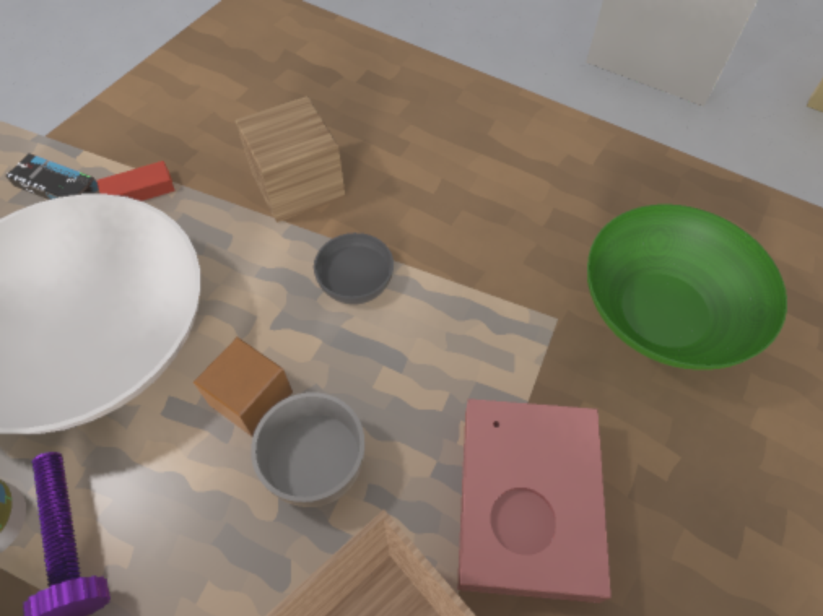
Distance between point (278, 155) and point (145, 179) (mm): 121
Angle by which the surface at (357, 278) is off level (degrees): 0
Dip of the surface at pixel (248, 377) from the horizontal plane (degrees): 0
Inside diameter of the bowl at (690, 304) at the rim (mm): 122
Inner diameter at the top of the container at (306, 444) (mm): 59
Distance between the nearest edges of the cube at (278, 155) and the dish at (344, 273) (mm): 42
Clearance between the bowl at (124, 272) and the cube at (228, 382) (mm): 19
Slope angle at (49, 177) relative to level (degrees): 0
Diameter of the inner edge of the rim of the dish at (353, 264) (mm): 53
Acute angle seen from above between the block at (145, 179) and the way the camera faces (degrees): 67
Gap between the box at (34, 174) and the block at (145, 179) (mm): 5
